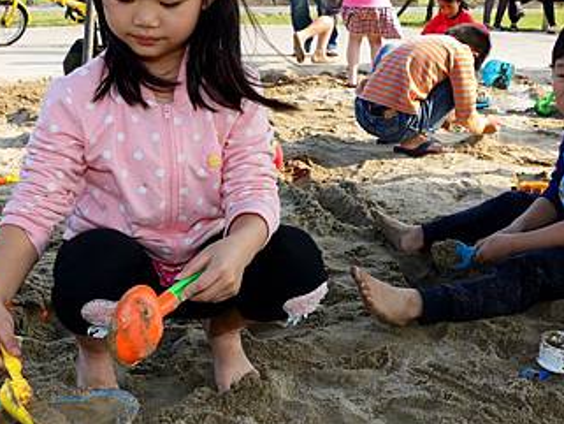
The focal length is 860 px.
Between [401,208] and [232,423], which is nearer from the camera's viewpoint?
[232,423]

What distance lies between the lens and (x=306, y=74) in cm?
647

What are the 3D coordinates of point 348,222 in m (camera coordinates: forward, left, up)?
(3.17, -0.25, -0.04)

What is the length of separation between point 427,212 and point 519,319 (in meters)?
1.04

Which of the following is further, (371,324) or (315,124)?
(315,124)

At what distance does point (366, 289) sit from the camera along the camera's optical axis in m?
2.22

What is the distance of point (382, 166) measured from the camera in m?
3.94

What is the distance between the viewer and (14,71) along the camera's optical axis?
653 cm

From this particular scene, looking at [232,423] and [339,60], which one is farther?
[339,60]

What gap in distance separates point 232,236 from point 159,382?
48 centimetres

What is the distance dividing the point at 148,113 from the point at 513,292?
1.10m

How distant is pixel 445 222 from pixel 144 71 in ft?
4.35

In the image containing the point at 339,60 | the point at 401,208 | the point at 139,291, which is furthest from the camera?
the point at 339,60

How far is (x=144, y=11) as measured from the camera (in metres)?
1.69

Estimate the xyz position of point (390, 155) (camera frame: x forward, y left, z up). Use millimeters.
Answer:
(4141, -529, 273)

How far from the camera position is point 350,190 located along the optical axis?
135 inches

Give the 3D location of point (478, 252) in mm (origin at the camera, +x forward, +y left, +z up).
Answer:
(2583, -599, -124)

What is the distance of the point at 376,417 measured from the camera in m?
1.86

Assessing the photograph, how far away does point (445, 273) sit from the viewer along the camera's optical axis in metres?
2.67

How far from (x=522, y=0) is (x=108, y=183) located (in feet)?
35.9

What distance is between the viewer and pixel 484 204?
112 inches

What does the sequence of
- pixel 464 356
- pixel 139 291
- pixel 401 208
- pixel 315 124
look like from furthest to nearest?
1. pixel 315 124
2. pixel 401 208
3. pixel 464 356
4. pixel 139 291

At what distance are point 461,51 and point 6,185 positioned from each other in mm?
2101
